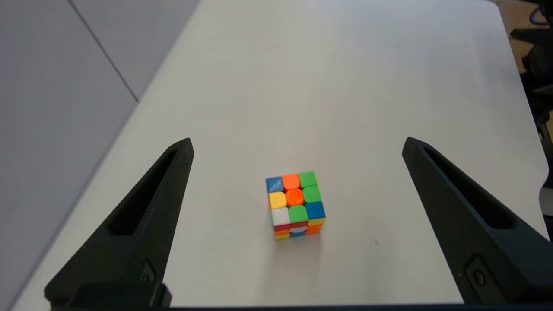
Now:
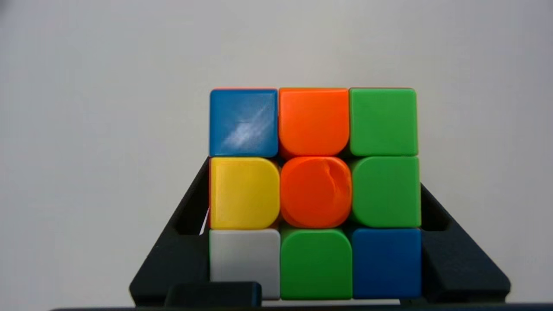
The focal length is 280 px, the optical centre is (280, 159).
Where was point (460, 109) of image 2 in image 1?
[349, 175]
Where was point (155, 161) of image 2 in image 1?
[188, 233]
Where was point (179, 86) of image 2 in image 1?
[198, 189]
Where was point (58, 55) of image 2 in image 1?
[127, 185]
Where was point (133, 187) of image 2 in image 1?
[176, 250]
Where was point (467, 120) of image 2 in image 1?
[354, 180]
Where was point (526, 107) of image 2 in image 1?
[382, 168]
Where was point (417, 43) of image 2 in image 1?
[321, 147]
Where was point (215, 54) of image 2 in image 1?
[216, 170]
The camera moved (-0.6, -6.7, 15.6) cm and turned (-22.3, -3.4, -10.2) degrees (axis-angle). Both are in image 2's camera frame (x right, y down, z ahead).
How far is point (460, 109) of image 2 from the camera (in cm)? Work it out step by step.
Match in image 1: (349, 175)
Lens distortion: small
Corrected for the turn = (349, 175) rotated by (22.3, 3.4, 10.2) degrees = (377, 77)
Disparity in x = 377 − 460 = -83 px
Pixels from centre = 377 − 280 = 97 px
Depth = (focal length × move right − pixels from centre × move ahead) / disparity = (280 × (-0.6) − 97 × 15.6) / (-83) = (-168 − 1513.2) / (-83) = -1681.2 / (-83) = 20.3 cm
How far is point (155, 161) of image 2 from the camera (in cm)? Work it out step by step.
Match in image 1: (188, 233)
Lens distortion: small
Corrected for the turn = (188, 233) rotated by (22.3, 3.4, 10.2) degrees = (206, 107)
Disparity in y = 107 − 161 = -54 px
Pixels from centre = 107 − 159 = -52 px
Depth = (focal length × move down − pixels from centre × move ahead) / disparity = (280 × (-6.7) − (-52) × 15.6) / (-54) = (-1876 − (-811.2)) / (-54) = -1064.8 / (-54) = 19.7 cm
